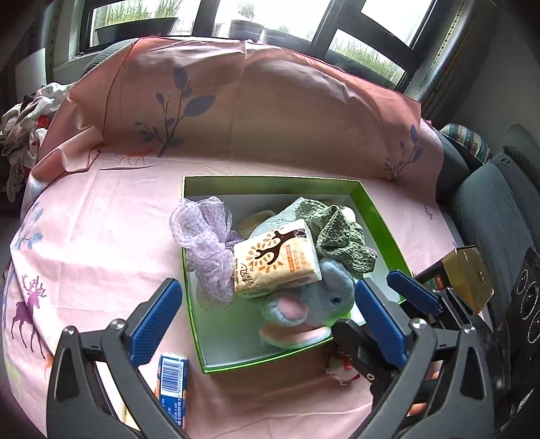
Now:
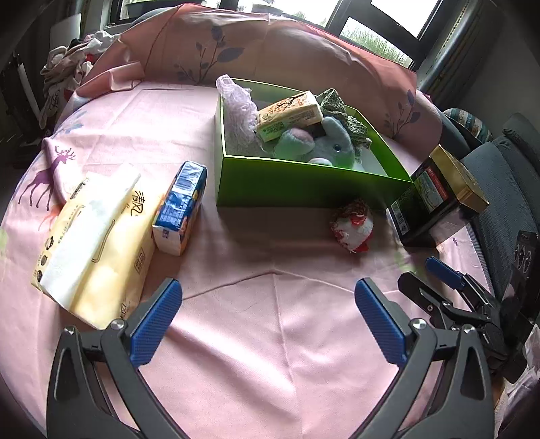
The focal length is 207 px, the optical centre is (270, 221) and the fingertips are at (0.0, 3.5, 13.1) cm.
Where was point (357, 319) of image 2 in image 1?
[343, 431]
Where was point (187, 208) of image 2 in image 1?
[182, 410]
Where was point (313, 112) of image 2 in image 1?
[308, 277]
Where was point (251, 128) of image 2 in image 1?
[228, 293]
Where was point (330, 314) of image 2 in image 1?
[319, 434]
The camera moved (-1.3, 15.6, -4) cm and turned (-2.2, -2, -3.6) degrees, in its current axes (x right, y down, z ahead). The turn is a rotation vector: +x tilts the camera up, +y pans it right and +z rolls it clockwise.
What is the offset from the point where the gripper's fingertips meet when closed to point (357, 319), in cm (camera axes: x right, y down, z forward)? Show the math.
Same point in image 1: (343, 431)
Lens distortion: too large to triangulate
Depth by eye ≈ 18.7 cm
Right of the camera ≈ 9.1 cm
Down from the camera ≈ 10.3 cm
Offset = (right, down, depth) − fingertips = (9.1, 10.3, 18.7) − (0.0, 3.5, 13.1) = (9.1, 6.8, 5.6) cm
Between the fingers? no
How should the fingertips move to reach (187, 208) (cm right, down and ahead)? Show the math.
Same point in image 1: (182, 410)
Lens distortion: too large to triangulate
Depth by eye ≈ 15.2 cm
Right of the camera ≈ -6.5 cm
Down from the camera ≈ -1.0 cm
Offset = (right, down, depth) − fingertips = (-6.5, -1.0, 15.2) − (0.0, 3.5, 13.1) = (-6.5, -4.5, 2.1) cm
Between the fingers? no
